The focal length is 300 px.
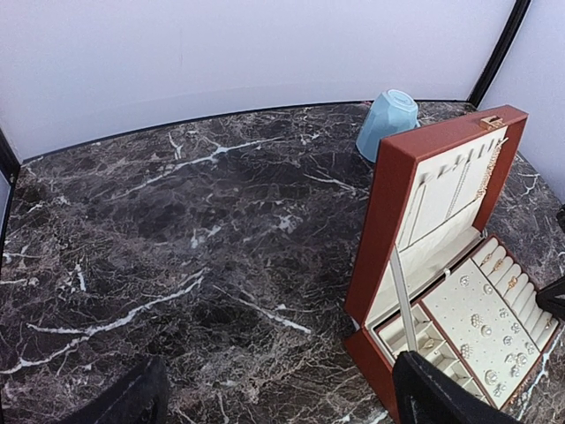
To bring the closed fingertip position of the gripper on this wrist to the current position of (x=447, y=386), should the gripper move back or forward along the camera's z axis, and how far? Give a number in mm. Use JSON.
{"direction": "back", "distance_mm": 28}

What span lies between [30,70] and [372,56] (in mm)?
626

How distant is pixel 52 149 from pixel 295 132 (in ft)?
1.456

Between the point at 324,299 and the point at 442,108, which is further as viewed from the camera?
the point at 442,108

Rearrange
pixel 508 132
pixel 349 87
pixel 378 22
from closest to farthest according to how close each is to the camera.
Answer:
pixel 508 132
pixel 378 22
pixel 349 87

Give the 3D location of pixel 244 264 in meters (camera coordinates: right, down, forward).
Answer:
(-0.034, 0.059, 0.344)

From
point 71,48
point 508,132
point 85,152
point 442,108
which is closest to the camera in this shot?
point 508,132

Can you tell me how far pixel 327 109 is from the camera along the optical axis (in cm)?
56.4

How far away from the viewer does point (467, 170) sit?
245 mm

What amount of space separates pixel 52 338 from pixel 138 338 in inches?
4.21

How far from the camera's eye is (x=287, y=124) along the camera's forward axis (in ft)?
1.689

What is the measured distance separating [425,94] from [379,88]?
0.175 meters

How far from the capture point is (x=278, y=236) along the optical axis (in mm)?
374

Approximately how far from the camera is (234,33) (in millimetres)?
422

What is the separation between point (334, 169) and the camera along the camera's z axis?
18.07 inches

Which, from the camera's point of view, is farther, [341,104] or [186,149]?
[341,104]

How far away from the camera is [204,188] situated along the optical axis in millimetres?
406

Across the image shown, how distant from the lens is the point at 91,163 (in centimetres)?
41.1

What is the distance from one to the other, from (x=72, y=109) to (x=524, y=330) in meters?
0.716

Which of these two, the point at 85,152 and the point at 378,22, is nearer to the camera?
the point at 85,152

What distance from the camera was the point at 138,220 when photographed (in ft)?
1.188

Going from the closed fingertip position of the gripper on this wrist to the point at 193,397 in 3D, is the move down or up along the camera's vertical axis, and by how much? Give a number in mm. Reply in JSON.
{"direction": "down", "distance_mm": 122}

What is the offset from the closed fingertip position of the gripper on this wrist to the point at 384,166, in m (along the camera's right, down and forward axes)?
(0.062, -0.081, 0.076)

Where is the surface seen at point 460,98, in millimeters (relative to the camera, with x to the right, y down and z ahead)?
(558, -345, 749)

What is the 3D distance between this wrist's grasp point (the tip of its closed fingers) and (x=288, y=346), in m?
0.216

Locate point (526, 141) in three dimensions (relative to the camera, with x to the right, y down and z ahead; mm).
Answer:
(722, -205, 643)

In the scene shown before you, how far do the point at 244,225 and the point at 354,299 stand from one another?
0.579ft
